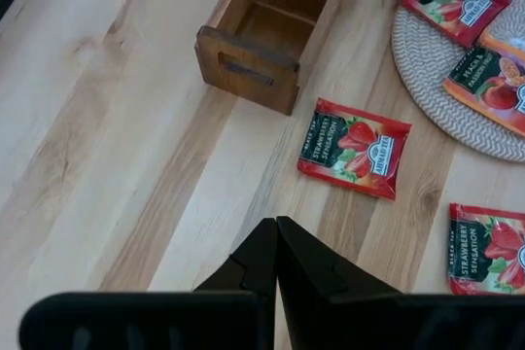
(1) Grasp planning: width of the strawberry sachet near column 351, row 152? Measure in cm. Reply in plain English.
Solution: To grasp the strawberry sachet near column 351, row 152, the gripper must open about 7.2 centimeters.
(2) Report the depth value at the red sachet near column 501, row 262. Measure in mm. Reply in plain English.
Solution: The red sachet near column 501, row 262 is at a depth of 221 millimeters.
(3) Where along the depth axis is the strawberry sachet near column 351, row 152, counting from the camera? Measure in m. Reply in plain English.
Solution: From the lens, the strawberry sachet near column 351, row 152 is about 0.240 meters away.
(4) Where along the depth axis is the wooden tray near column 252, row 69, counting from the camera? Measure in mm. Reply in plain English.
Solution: From where the picture was taken, the wooden tray near column 252, row 69 is about 214 millimeters away.
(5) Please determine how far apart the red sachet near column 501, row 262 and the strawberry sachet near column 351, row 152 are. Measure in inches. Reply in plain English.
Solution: Measured in 3D, the distance from the red sachet near column 501, row 262 to the strawberry sachet near column 351, row 152 is 5.1 inches.
